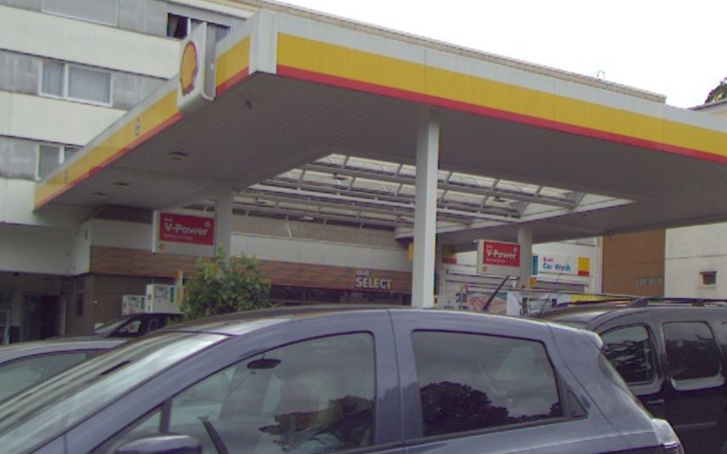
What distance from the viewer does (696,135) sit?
17631 millimetres

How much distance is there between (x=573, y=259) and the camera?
40.7 meters

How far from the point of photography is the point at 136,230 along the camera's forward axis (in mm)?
29069

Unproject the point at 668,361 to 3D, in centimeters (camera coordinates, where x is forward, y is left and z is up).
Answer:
(382, -132, -56)

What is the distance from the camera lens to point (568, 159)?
2010 cm

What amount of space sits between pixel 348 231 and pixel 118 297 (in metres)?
8.89

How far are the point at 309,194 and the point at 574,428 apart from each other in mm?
24203

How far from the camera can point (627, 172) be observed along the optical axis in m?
21.3

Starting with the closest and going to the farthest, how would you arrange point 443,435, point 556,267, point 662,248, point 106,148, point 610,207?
point 443,435, point 106,148, point 610,207, point 662,248, point 556,267

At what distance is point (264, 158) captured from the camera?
20774 mm

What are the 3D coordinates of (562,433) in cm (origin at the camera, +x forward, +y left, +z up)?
(336, -76, -76)

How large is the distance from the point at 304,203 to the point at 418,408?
25631mm

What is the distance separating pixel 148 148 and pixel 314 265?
12.6 meters

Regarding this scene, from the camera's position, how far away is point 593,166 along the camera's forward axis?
68.0 feet

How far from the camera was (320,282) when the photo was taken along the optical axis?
3227cm

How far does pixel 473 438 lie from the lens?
3.43 meters

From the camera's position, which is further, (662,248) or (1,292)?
(662,248)

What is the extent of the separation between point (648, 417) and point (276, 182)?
20571mm

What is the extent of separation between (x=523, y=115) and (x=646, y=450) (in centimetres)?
1239

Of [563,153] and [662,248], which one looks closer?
[563,153]

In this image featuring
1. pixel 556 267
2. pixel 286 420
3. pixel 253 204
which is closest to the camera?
pixel 286 420

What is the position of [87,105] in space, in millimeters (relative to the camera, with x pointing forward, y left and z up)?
(30440, 9243, 3868)

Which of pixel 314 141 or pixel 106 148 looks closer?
pixel 314 141
